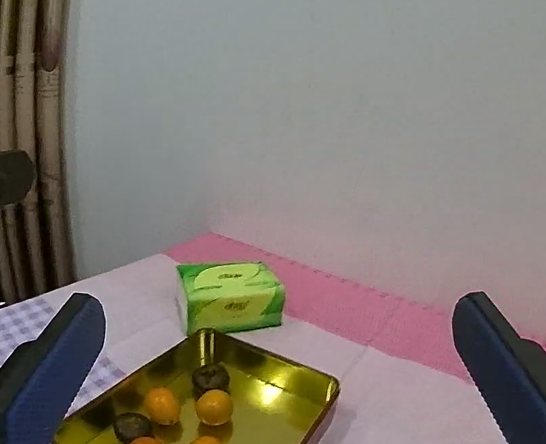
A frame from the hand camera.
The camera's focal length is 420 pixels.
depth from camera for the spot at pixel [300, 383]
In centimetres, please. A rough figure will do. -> 43 centimetres
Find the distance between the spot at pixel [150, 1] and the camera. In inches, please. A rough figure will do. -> 33 inches
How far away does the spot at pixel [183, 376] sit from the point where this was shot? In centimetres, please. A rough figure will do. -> 45 centimetres
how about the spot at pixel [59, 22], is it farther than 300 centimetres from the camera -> no
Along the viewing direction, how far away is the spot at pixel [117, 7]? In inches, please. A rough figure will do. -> 36 inches
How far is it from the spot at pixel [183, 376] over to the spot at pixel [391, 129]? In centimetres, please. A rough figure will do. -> 45 centimetres
